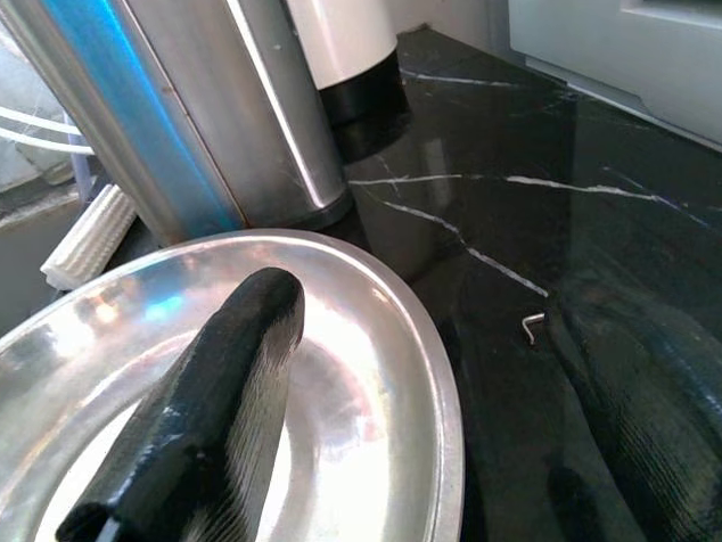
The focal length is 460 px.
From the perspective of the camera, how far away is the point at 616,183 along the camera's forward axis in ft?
0.69

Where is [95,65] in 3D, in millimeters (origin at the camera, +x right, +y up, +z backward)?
(-107, 83, -179)

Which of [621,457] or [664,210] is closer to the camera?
[621,457]

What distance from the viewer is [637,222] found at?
0.19 m

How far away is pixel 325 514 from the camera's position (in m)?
0.13

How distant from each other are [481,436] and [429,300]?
0.06m

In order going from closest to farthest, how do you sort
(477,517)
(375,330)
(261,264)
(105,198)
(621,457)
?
1. (621,457)
2. (477,517)
3. (375,330)
4. (261,264)
5. (105,198)

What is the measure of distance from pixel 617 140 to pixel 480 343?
0.494ft

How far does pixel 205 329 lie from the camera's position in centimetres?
7.4

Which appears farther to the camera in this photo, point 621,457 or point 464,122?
point 464,122

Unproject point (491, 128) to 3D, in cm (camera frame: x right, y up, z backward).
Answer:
(8.0, 8.9, -27.9)

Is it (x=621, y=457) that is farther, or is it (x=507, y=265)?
(x=507, y=265)

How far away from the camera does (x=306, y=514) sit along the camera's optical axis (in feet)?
0.42

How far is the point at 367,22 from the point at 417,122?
0.255 feet

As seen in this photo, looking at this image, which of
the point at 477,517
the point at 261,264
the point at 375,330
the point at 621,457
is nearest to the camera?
the point at 621,457

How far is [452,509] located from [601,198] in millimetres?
167

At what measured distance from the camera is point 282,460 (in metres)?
0.14

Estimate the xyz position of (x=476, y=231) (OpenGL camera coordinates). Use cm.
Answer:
(5.3, 1.8, -21.0)

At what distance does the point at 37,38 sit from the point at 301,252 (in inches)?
5.21

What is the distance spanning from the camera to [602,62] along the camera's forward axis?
0.32m

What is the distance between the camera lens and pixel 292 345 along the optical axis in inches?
3.62

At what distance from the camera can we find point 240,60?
192 millimetres

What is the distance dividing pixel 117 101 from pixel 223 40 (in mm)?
52
